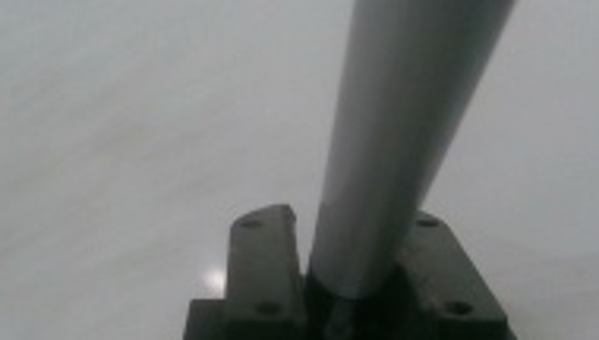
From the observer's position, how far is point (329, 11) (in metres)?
0.156

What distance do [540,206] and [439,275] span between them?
0.045 meters

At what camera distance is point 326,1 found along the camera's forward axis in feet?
0.518

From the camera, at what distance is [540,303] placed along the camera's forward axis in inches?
4.41

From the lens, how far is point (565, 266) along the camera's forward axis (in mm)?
113

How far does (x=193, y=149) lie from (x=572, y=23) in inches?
3.17

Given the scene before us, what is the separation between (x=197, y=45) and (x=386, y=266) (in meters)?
0.100

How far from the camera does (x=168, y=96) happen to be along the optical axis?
0.163 m

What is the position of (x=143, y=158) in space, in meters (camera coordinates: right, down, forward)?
(-0.036, -0.002, 0.157)

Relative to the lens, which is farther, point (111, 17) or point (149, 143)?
point (111, 17)

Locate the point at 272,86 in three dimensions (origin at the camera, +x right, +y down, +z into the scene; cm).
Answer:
(-0.6, -1.8, 15.3)

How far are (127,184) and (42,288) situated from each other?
0.100 ft

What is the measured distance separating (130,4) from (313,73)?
0.061 metres

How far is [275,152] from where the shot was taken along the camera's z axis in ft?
0.474

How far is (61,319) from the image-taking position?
145mm

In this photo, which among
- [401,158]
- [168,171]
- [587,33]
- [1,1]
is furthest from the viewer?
[1,1]

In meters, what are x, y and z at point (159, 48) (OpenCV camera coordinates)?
(-0.035, -0.030, 0.171)

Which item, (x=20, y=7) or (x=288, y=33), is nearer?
(x=288, y=33)

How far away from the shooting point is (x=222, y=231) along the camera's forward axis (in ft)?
0.461

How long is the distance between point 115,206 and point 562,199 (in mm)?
94

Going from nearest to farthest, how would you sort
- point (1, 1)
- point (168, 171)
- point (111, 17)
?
point (168, 171), point (111, 17), point (1, 1)

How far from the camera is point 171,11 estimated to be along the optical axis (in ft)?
0.575
